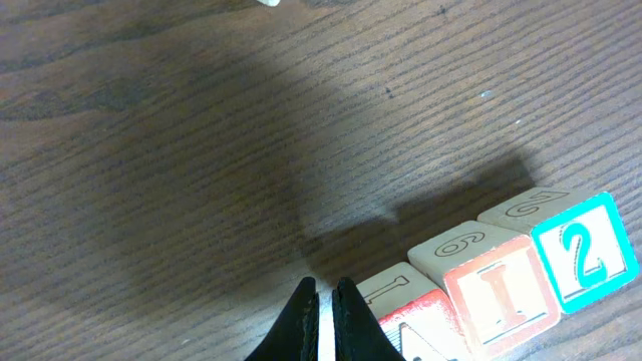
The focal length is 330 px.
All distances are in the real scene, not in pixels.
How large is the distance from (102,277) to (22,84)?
2.78 inches

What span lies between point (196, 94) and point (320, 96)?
44 mm

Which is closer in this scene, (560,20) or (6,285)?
(6,285)

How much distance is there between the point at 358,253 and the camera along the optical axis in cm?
12.2

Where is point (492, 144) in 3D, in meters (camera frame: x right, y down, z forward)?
(0.066, -0.014, 0.127)

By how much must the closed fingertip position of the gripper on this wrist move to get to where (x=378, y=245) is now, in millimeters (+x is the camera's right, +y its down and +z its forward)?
(22, -10, 28)

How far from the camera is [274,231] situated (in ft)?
0.389

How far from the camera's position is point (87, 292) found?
11.2 centimetres

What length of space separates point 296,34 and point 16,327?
0.140 meters

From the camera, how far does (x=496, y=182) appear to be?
0.418ft

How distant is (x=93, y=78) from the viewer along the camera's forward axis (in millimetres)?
111

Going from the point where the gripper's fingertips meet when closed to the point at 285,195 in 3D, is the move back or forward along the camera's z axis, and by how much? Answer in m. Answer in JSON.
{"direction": "forward", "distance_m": 0.024}

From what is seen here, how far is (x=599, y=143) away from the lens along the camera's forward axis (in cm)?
13.2

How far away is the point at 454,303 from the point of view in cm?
9.4

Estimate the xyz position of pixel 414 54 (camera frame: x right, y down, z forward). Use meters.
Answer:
(0.035, -0.048, 0.123)

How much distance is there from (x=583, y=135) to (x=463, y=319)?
95mm

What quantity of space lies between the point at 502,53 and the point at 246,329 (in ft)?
0.470

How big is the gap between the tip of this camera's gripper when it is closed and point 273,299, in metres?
0.031

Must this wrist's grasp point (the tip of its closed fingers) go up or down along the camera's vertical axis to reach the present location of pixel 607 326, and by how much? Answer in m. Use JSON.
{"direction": "down", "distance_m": 0.027}

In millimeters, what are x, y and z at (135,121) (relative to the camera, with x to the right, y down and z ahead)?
(-65, -21, 113)

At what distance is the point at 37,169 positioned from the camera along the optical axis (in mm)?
110

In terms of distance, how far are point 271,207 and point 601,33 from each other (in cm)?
15.0

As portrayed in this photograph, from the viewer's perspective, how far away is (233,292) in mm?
117
